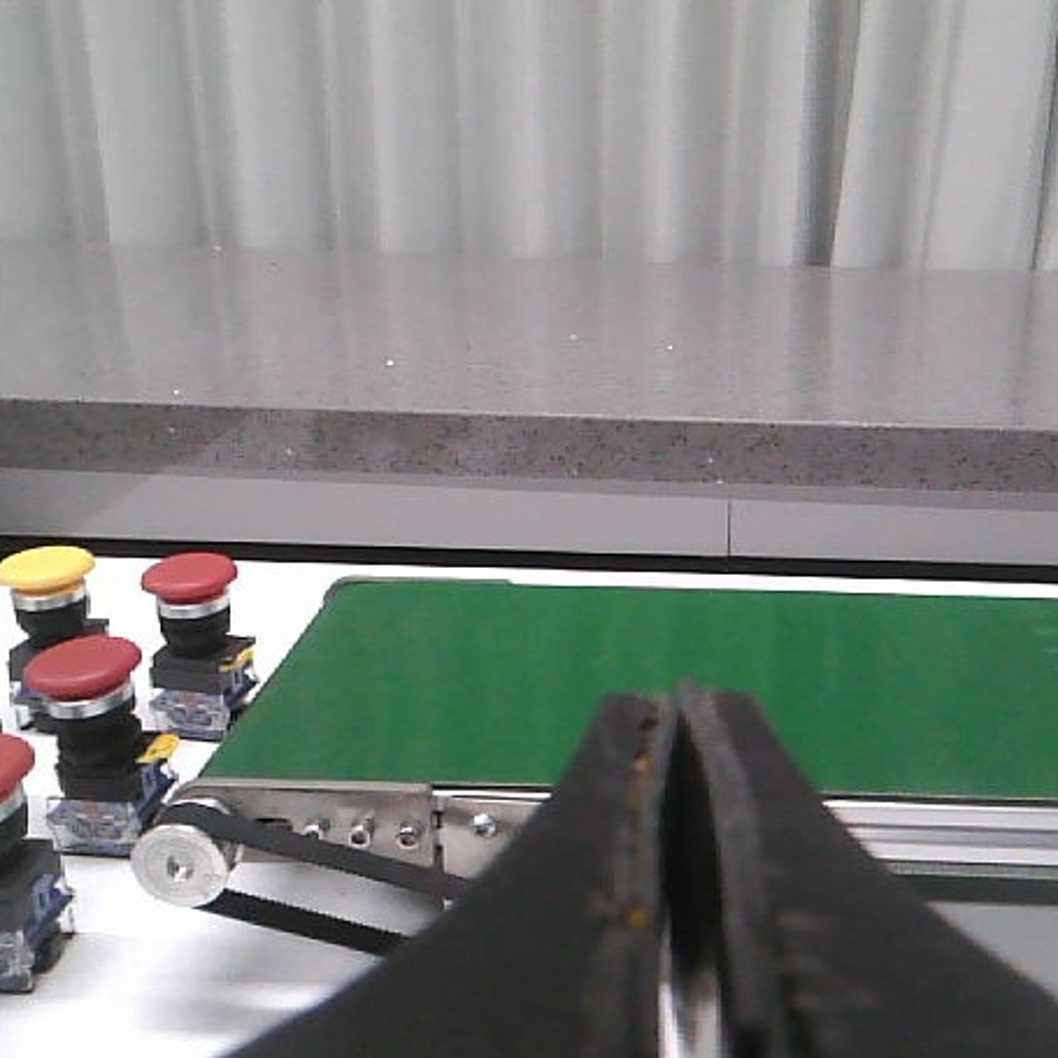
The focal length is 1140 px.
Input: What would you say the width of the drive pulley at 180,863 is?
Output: Around 0.028 m.
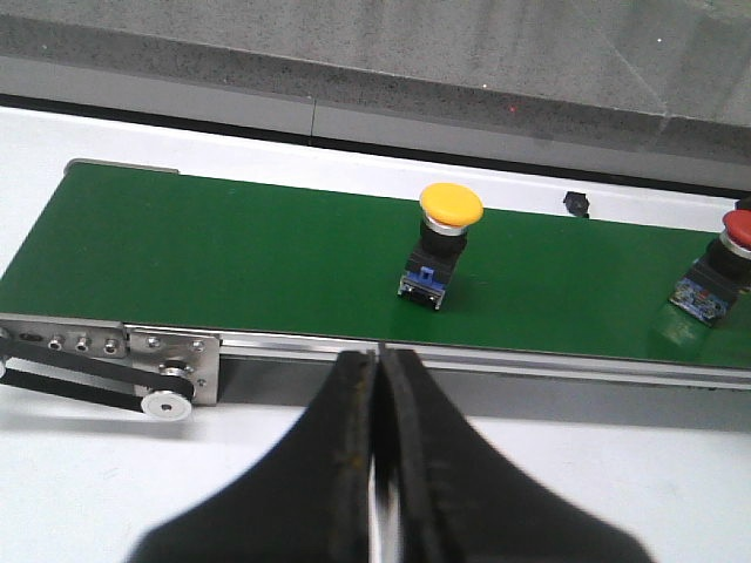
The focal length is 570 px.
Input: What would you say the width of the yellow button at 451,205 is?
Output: Around 0.037 m.
